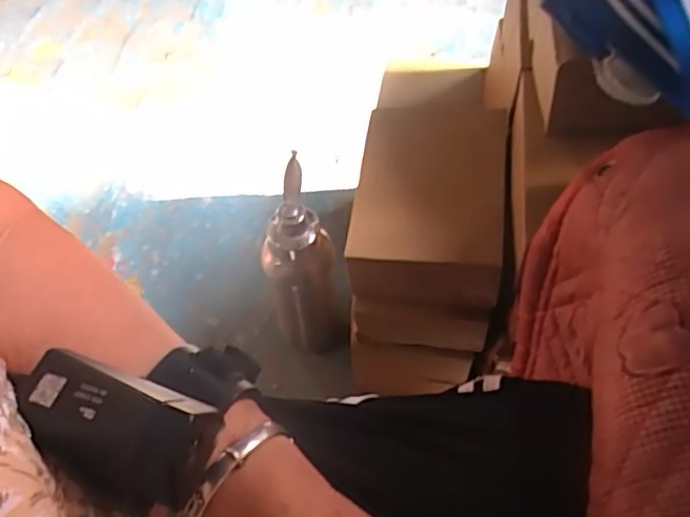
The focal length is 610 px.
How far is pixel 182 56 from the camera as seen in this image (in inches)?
47.11

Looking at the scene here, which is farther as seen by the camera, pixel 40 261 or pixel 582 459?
pixel 582 459

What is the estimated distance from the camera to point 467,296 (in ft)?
1.804

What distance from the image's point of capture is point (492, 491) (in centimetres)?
34.9

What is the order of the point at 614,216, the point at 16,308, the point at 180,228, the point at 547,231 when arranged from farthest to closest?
the point at 180,228 > the point at 547,231 > the point at 614,216 > the point at 16,308

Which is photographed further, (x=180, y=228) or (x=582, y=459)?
(x=180, y=228)

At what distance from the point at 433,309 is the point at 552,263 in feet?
0.465

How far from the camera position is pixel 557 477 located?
33.5 centimetres

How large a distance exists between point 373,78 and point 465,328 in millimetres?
885

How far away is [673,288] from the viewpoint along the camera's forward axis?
32.0 cm

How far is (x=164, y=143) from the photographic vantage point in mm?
1286

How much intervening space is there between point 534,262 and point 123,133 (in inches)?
41.17

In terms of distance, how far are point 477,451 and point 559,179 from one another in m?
0.235

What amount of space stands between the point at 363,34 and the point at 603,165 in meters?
0.980

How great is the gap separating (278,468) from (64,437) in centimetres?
7.5

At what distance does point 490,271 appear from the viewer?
0.515 m

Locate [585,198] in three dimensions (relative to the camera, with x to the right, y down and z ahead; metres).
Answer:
(0.160, -0.040, 0.421)

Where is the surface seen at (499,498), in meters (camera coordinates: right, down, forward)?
(0.086, 0.134, 0.348)

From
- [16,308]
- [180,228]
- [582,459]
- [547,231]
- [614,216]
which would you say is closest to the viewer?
[16,308]

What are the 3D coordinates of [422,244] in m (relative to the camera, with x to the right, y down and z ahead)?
(0.065, -0.012, 0.522)

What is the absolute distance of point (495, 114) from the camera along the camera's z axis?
579mm

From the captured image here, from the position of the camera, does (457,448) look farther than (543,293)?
No

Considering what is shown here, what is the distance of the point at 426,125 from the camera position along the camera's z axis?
0.600 m
